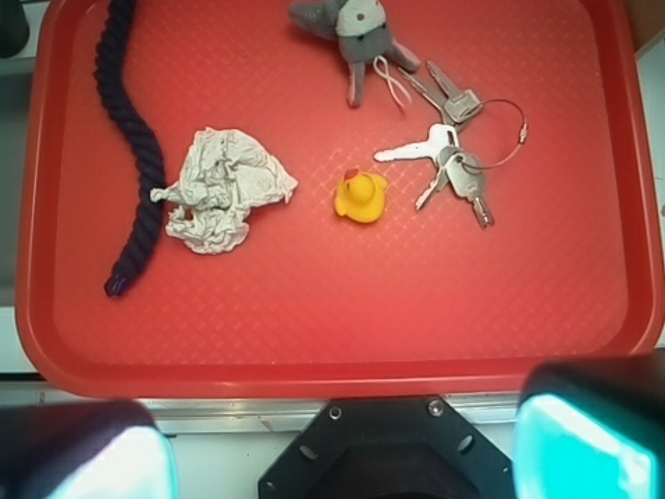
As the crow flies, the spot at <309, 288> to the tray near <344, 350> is 44 mm.
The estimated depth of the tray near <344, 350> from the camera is 280 mm.
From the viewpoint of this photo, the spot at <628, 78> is 284 mm away.
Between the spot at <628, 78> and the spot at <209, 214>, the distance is 282 mm.
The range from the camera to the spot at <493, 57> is 298 mm.
